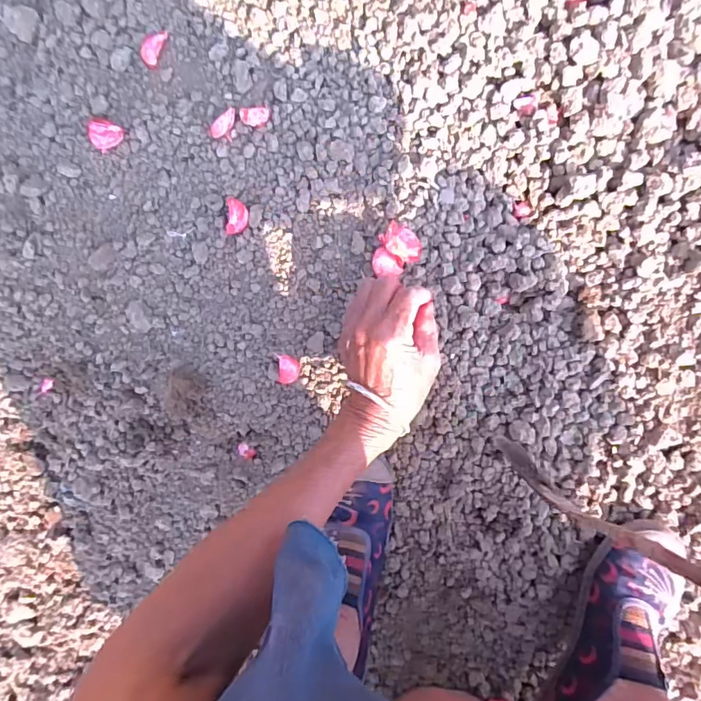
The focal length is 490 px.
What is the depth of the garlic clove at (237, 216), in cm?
44.7
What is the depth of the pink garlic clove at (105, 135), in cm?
45.6
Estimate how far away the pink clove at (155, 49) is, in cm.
44.0
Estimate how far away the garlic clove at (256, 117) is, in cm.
43.4
